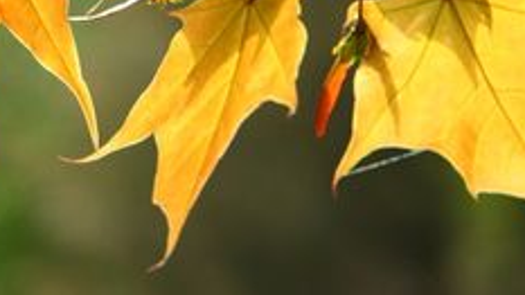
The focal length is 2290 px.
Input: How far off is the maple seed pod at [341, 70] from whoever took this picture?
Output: 45.9 cm.
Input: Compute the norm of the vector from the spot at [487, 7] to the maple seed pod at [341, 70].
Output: 3.3 cm.
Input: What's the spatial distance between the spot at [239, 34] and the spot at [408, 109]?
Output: 4.0 cm.
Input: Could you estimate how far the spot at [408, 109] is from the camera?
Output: 48.2 cm.
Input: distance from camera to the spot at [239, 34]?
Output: 47.4 cm.
